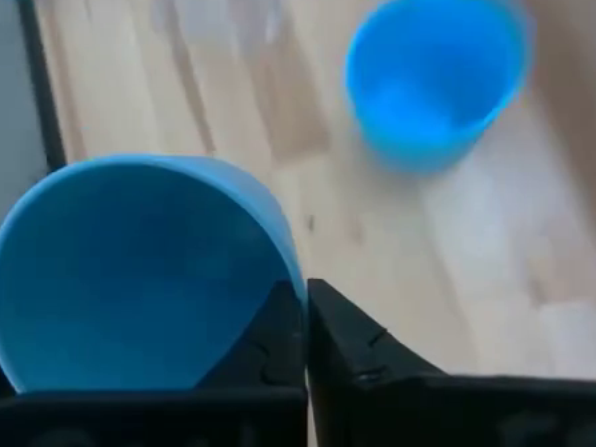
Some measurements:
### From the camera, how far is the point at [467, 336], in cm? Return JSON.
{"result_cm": 30.2}

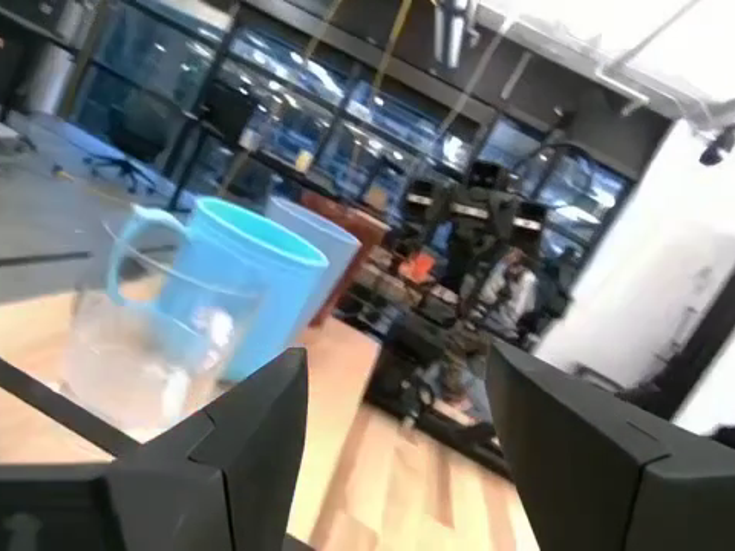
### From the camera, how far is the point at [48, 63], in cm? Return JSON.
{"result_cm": 482.8}

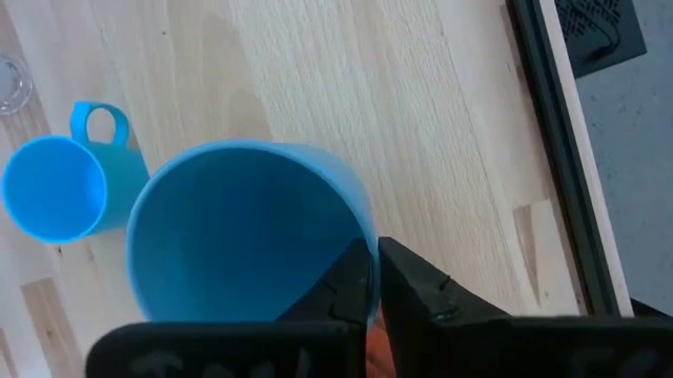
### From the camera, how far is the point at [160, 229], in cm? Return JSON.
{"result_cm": 11.3}

